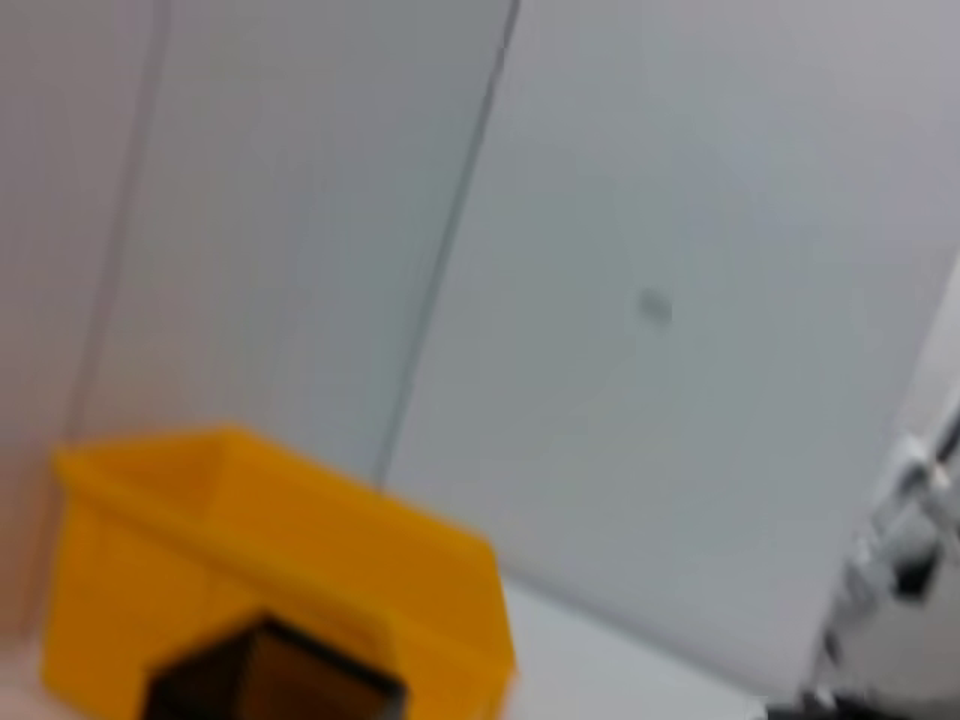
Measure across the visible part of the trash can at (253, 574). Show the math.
True size ≈ 22.4 cm
Edges: (56, 574), (498, 574)
Size in the image = 498 − 56 = 442 px
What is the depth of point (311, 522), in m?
0.539
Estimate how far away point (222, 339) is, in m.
0.566
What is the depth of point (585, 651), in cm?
70.8
